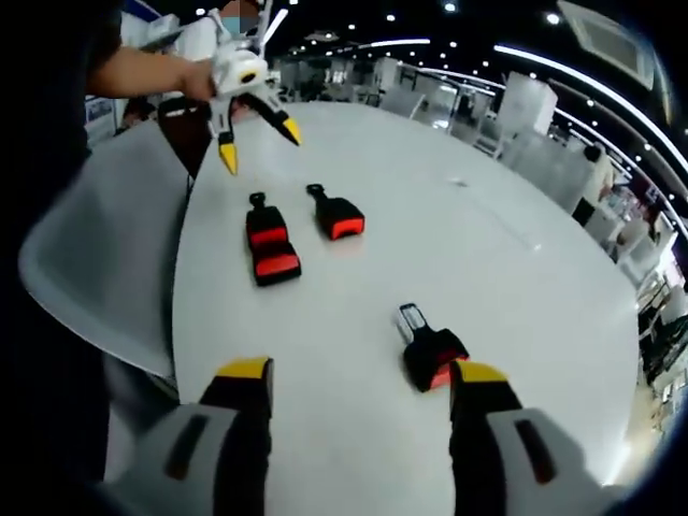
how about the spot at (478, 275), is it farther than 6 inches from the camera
yes
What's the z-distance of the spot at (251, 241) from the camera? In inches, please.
That's 9.6 inches.
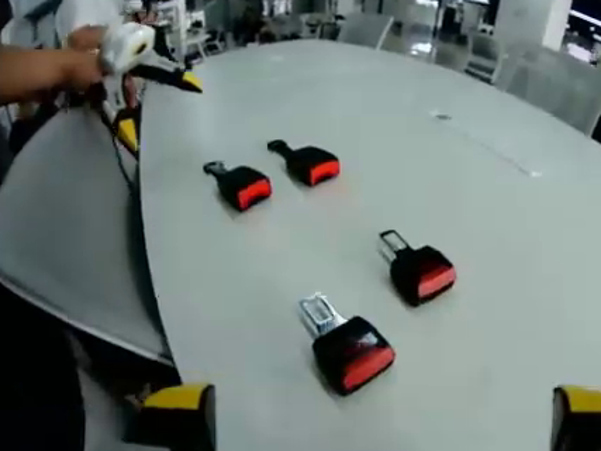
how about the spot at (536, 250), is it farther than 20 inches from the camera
no
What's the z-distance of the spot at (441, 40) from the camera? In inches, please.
That's 153.5 inches.
